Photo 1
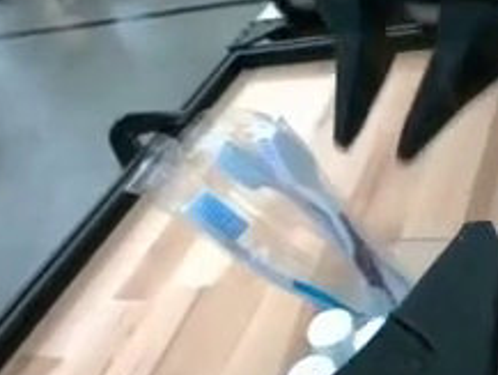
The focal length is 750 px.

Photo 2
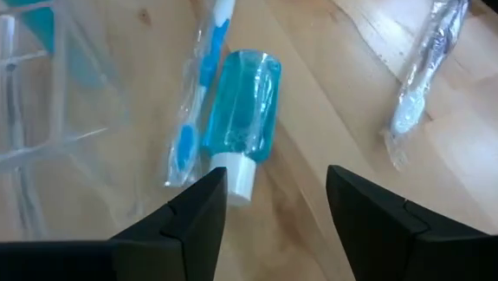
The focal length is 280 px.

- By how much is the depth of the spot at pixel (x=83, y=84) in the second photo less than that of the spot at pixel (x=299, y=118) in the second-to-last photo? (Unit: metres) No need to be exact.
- 0.6 m
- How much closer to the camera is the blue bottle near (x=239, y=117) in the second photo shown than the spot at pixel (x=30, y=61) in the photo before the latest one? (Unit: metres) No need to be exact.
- 3.6 m
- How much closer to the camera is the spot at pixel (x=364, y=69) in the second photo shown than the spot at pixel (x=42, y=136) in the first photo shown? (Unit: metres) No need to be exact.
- 2.9 m
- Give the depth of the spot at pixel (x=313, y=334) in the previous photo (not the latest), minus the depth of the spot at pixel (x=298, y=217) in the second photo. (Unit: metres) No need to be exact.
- 0.2 m
